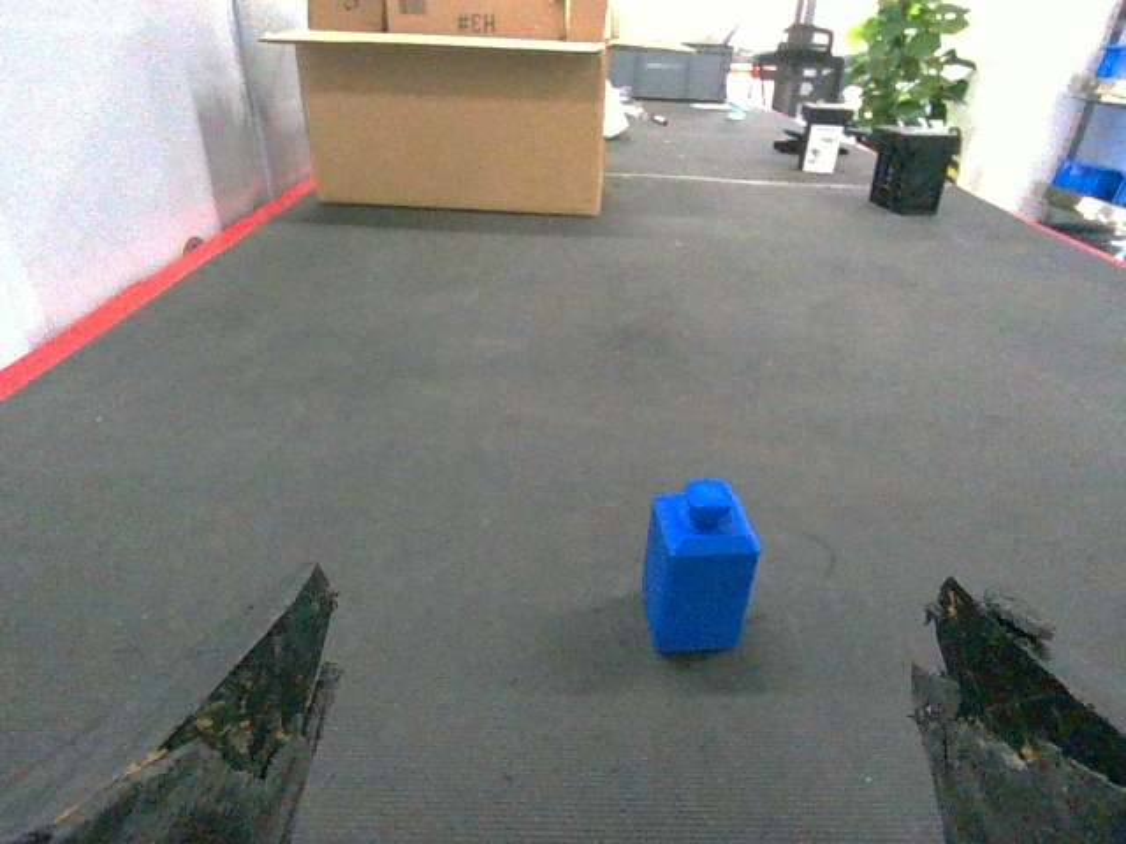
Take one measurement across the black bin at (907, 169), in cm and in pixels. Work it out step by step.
Actual span ≈ 12.3 cm
Edge pixels: (876, 169), (946, 171)
Apparent span = √((946 − 876)² + (171 − 169)²) = 70 px
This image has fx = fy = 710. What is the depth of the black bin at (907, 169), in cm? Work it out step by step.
Distance from the camera = focal length × actual span / apparent span = 710 × 12.3 / 70 = 124.8 cm
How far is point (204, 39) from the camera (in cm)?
96.6
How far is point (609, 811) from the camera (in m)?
0.30
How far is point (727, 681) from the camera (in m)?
0.36
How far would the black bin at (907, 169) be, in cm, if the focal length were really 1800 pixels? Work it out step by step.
Distance from the camera = focal length × actual span / apparent span = 1800 × 12.3 / 70 = 316.3 cm
